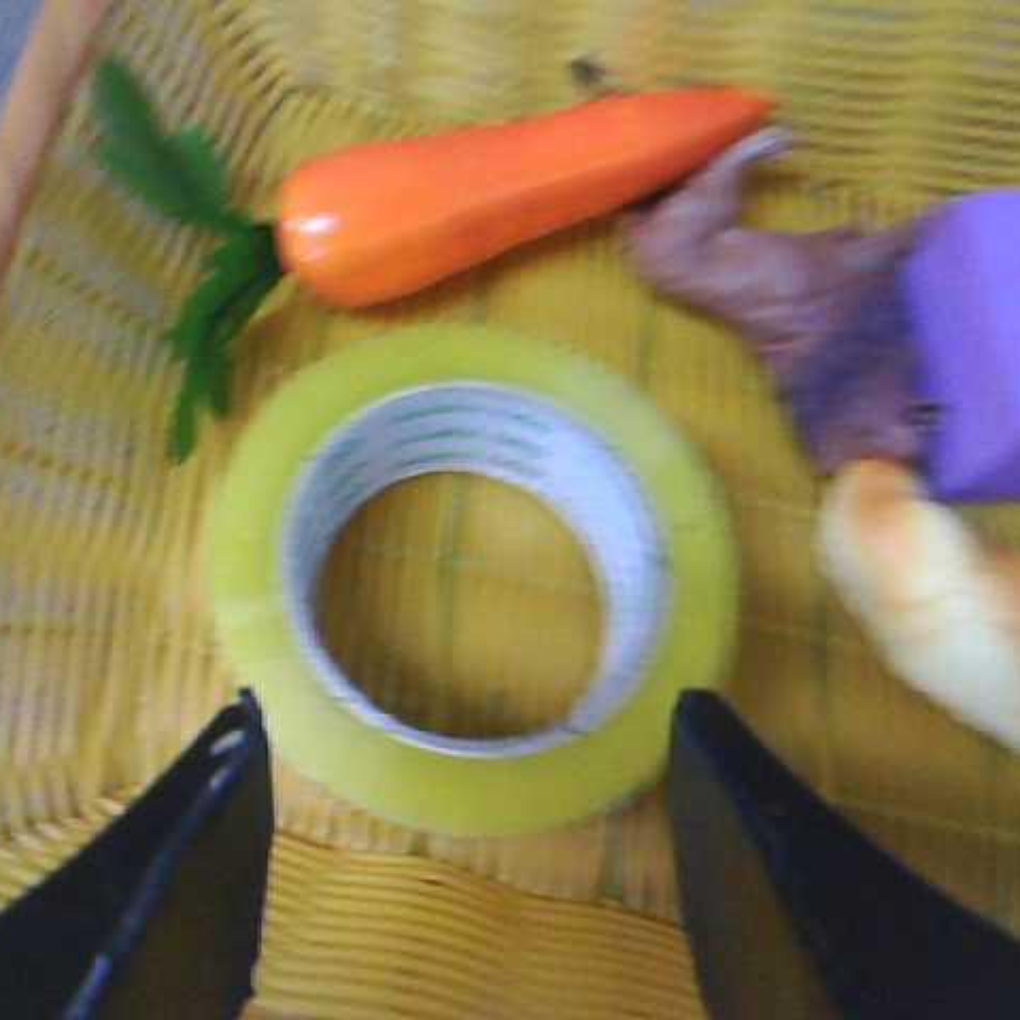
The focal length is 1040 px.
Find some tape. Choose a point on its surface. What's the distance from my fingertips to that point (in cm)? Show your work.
Where the fingertips would meet: pixel (467, 770), depth: about 11.7 cm
Tape: pixel (413, 402), depth: about 23.5 cm
Ahead = object depth - fingertip depth = 23.5 - 11.7 = 11.8 cm
Right of the fingertips: about -1.2 cm
Down from the fingertips: about -5.1 cm
Distance = sqrt(ahead^2 + right^2 + down^2) = sqrt(11.8^2 + (-1.2)^2 + (-5.1)^2) = 12.9 cm
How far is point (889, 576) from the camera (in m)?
0.249
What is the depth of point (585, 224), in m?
0.306
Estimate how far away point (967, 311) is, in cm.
24.8
